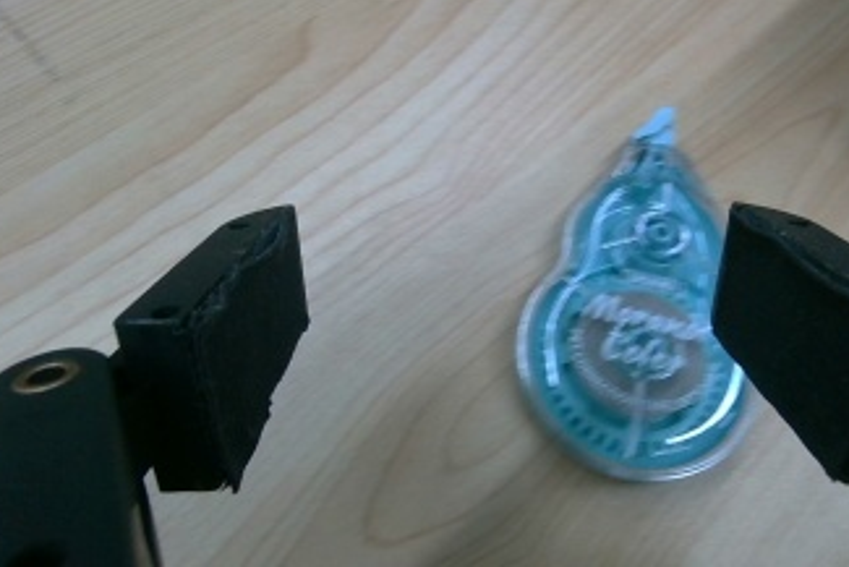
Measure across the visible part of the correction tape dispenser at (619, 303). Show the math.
Real size ≈ 7.1 cm
Opposite edges: (598, 187), (651, 480)
Size in pixels = sqrt((651 - 598)^2 + (480 - 187)^2) = 298 px
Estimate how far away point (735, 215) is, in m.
0.089
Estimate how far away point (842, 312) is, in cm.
6.9
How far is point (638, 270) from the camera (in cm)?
13.4
